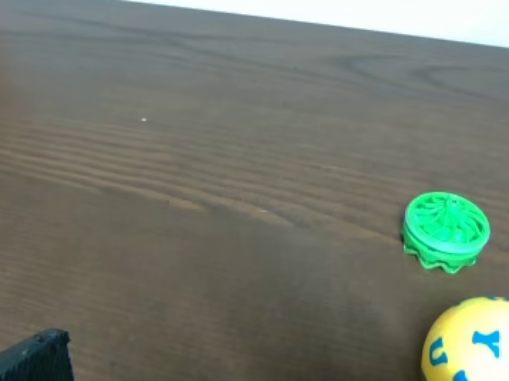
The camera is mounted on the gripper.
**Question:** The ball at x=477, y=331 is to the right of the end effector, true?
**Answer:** yes

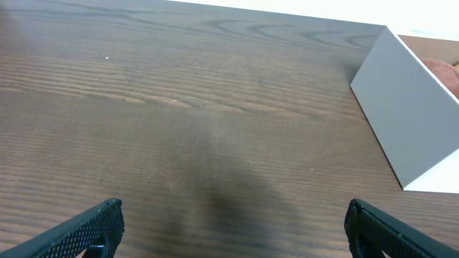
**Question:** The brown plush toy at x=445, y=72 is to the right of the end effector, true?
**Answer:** yes

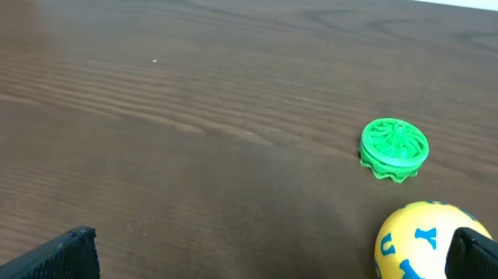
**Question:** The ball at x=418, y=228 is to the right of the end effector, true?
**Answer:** yes

